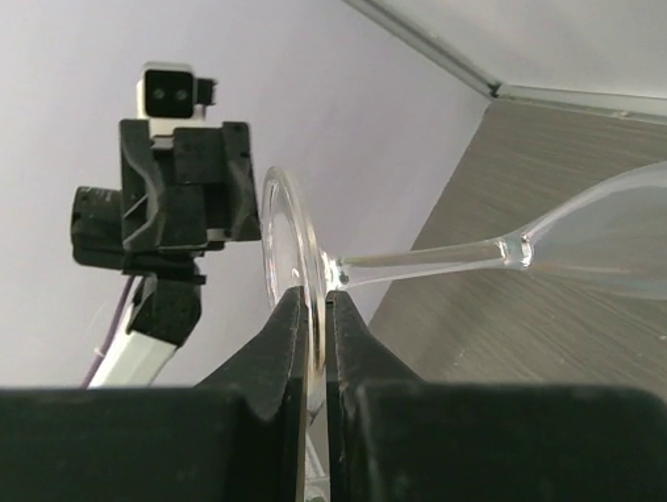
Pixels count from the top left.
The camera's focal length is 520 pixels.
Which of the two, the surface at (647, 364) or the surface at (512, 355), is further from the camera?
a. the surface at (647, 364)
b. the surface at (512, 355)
b.
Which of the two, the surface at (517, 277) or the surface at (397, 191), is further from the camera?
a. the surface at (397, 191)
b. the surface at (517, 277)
a.
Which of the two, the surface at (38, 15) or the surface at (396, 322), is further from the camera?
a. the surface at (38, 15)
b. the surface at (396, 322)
b.
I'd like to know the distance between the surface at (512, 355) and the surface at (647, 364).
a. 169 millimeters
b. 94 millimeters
a.
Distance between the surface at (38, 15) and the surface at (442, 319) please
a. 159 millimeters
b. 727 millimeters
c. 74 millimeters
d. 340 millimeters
b.
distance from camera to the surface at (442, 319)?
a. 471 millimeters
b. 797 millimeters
b.
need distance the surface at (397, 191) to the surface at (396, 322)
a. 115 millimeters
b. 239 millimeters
b.
